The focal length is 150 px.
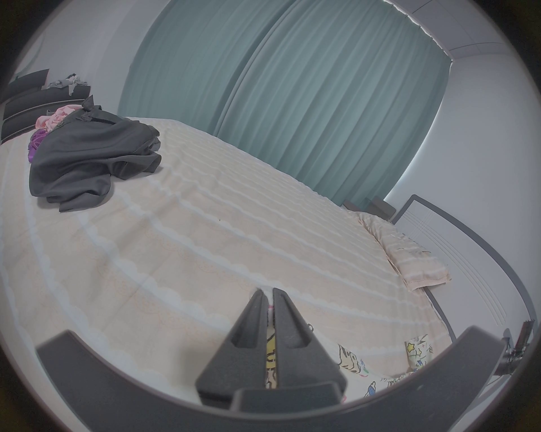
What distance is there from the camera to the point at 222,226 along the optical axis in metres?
0.246

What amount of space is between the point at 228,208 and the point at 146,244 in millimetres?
174

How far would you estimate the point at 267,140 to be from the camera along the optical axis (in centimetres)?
114.3

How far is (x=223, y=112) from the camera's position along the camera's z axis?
40.34 inches

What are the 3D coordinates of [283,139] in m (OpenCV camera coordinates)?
(0.115, -0.643, 1.125)

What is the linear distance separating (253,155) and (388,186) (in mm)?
1397

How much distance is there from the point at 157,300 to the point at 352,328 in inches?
10.97

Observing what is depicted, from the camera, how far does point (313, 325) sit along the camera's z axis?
6.23 inches

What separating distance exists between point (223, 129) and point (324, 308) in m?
1.369

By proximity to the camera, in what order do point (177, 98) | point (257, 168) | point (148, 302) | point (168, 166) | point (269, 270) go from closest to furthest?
point (148, 302) → point (269, 270) → point (168, 166) → point (257, 168) → point (177, 98)

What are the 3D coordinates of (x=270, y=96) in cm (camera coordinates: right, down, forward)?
(0.7, -96.8, 97.0)

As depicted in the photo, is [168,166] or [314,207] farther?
[314,207]

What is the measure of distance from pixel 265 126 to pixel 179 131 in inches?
27.67

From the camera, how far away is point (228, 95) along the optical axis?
96.4 cm

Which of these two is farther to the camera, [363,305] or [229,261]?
[363,305]

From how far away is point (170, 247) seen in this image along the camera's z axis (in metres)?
0.161

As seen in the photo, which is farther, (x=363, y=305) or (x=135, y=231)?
(x=363, y=305)

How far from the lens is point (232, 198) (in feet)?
1.121

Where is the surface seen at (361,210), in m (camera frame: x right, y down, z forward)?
(0.978, -0.059, 1.379)

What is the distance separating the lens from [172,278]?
0.436 feet

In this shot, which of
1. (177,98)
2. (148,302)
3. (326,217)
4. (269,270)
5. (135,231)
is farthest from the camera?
(177,98)

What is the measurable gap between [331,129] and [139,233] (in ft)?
4.441

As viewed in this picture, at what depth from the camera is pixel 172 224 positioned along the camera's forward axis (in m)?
0.192
